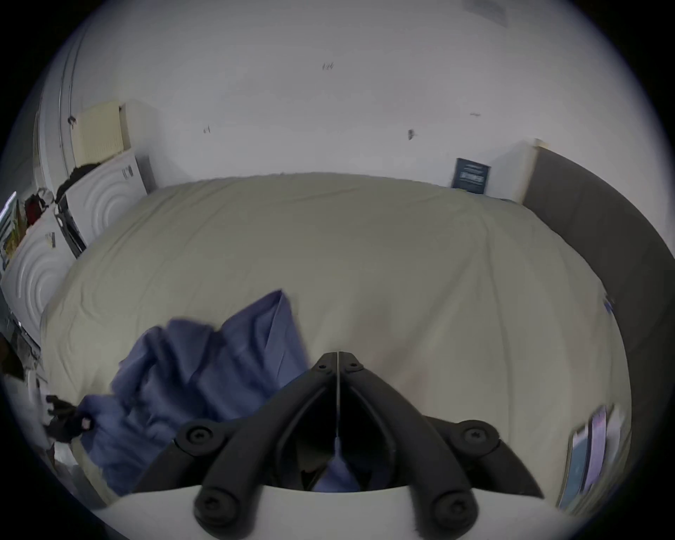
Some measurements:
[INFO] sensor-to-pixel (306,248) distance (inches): 13.9
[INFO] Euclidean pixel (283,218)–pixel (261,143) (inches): 23.7
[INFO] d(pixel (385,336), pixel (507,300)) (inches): 9.0
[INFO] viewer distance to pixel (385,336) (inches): 9.0
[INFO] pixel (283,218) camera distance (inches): 17.2
